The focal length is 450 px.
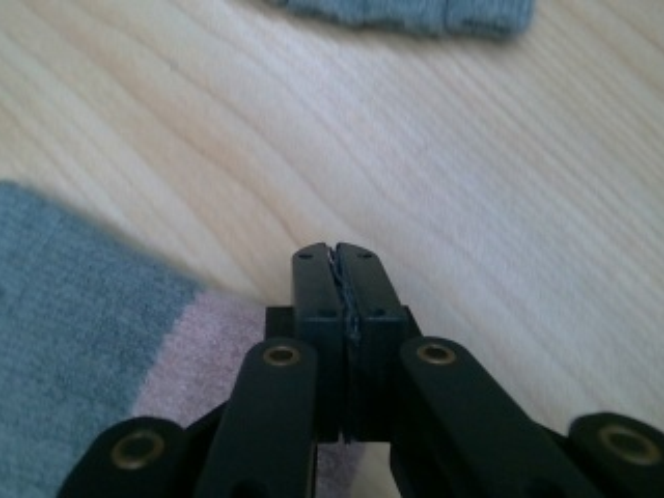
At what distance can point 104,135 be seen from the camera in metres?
0.125

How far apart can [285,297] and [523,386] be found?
6.7 cm

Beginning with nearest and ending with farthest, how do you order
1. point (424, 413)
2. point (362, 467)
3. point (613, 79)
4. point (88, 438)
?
1. point (424, 413)
2. point (88, 438)
3. point (362, 467)
4. point (613, 79)

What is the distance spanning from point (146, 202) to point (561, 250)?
11.6 centimetres

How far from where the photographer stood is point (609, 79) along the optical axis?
0.139 meters

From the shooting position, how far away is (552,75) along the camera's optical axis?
0.138 meters

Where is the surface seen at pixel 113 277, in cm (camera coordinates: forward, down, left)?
(10.2, 0.7, 5.2)

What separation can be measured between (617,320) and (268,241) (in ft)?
0.317

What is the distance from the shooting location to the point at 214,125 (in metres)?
0.128

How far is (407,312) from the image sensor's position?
8.5 cm

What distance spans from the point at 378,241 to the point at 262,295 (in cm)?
3.5

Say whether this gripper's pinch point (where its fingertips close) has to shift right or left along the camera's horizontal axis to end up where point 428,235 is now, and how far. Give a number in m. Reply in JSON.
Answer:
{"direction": "right", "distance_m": 0.027}

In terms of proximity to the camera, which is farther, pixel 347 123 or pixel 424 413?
pixel 347 123

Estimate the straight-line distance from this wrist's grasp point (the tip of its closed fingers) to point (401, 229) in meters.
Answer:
0.027

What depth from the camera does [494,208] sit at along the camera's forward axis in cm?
13.0

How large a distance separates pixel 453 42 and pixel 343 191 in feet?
0.187

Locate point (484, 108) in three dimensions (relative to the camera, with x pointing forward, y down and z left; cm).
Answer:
(13.5, -4.1, -4.4)

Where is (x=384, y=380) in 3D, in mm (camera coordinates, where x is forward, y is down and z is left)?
(77, 22, -9)

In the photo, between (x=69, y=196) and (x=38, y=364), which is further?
(x=69, y=196)

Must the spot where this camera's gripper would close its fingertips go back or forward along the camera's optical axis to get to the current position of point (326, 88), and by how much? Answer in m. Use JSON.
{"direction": "forward", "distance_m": 0.020}

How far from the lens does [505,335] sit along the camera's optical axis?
0.410 ft

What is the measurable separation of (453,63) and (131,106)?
0.096m

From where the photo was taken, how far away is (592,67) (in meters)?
0.139

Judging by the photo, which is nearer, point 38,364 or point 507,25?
point 38,364

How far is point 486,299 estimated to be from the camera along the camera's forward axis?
126mm

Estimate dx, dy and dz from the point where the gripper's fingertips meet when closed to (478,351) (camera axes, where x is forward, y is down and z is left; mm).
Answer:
(11, 21, -40)

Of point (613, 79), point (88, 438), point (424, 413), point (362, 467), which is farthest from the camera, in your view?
point (613, 79)
